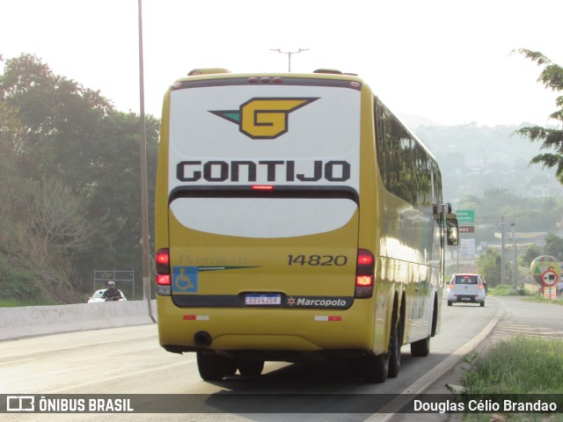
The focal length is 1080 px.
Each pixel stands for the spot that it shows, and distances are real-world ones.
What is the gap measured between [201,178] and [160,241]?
2.73 ft

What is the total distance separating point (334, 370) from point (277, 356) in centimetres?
369

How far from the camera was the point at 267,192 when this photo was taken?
468 inches

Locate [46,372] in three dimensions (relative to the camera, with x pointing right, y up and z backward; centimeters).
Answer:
(-325, -223, -1496)

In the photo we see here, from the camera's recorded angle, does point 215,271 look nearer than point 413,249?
Yes

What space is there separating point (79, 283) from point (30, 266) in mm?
11611

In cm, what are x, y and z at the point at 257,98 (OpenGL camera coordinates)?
(-27, 125, -1209)

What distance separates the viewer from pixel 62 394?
1202 cm

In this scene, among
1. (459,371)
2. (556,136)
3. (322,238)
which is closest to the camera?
(322,238)

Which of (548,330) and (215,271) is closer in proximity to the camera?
(215,271)

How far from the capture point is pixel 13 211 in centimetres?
5619

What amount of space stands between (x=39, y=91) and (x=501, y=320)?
43.7 m

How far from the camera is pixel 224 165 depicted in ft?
39.2

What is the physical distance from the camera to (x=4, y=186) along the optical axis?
5491 cm

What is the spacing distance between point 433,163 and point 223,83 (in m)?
8.89

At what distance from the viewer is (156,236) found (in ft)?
40.2

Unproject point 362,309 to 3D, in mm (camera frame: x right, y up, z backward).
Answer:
(881, -1071, -11742)

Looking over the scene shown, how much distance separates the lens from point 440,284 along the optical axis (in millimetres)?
22141

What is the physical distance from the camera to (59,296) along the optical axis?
54156mm

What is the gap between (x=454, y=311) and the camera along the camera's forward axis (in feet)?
148

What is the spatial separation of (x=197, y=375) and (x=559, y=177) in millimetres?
23093

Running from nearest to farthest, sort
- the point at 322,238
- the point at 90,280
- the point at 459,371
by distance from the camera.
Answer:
the point at 322,238 → the point at 459,371 → the point at 90,280

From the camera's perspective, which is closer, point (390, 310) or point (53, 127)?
point (390, 310)
